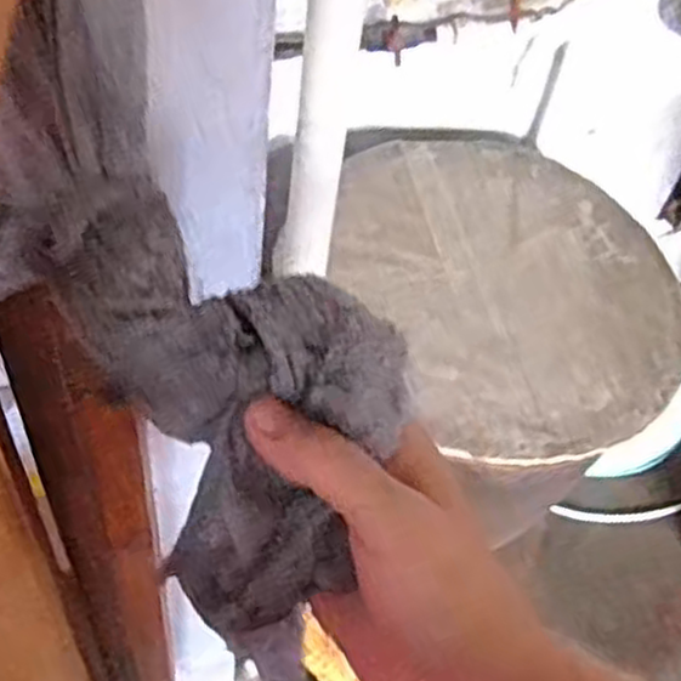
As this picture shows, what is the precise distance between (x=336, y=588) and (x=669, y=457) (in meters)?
1.397

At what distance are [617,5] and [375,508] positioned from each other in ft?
3.691

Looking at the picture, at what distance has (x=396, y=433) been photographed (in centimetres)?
31.1

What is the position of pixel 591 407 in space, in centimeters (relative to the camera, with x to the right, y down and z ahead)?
(28.8, 7.6, 109.0)

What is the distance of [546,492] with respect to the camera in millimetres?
1602

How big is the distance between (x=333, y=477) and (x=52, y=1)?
0.163m

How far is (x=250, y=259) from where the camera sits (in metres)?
0.502

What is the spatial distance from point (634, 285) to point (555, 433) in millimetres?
269

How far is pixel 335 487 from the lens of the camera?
0.290m

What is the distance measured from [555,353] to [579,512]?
1.838ft

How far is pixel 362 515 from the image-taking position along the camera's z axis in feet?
0.943

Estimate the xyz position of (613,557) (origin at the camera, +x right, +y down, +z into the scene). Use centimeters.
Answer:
(45.8, 36.7, 159.9)

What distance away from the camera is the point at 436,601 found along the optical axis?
0.931ft

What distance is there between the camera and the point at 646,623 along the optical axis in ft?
5.117

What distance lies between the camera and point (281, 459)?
0.293m

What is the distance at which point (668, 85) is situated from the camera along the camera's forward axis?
1.352 meters

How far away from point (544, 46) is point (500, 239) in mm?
287

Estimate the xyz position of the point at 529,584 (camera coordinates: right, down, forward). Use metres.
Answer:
(0.311, 0.406, 1.564)

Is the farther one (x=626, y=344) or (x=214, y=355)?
(x=626, y=344)
